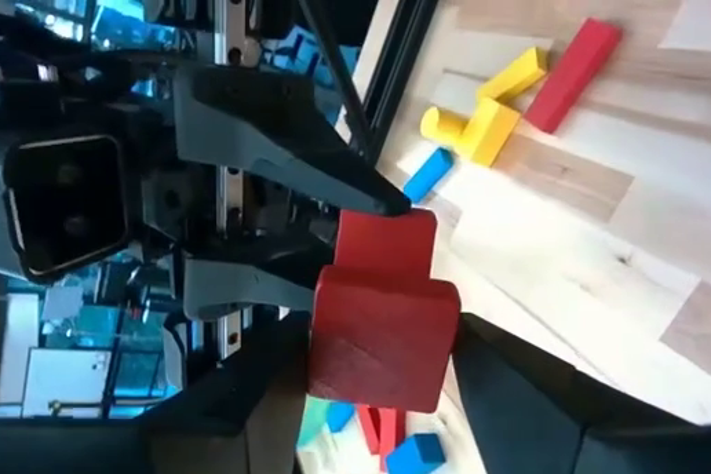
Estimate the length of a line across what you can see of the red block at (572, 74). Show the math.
Real span ≈ 3.0 cm
Opposite edges: (557, 64), (587, 84)
Span in pixels = √((587 − 557)² + (84 − 64)²) = 36 px
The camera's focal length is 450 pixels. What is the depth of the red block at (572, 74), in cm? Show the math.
Distance from the camera = focal length × real span / span in pixels = 450 × 3.0 / 36 = 37.5 cm
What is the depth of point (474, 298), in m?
0.440
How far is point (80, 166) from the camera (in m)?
0.153
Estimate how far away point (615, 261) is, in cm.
32.1
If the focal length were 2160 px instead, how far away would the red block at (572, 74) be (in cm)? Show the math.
Distance from the camera = focal length × real span / span in pixels = 2160 × 3.0 / 36 = 180.0 cm
